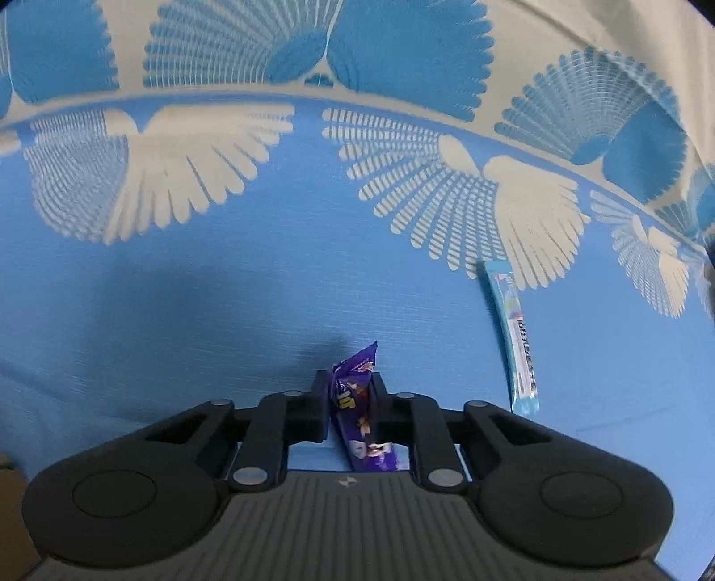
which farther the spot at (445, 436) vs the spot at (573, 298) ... spot at (573, 298)
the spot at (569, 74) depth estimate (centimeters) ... 19.4
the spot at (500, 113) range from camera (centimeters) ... 24.0
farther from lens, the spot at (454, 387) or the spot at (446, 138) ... spot at (446, 138)
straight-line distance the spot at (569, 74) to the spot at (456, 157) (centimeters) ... 14.3
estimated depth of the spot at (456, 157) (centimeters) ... 25.7
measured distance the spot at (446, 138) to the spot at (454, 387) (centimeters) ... 20.7
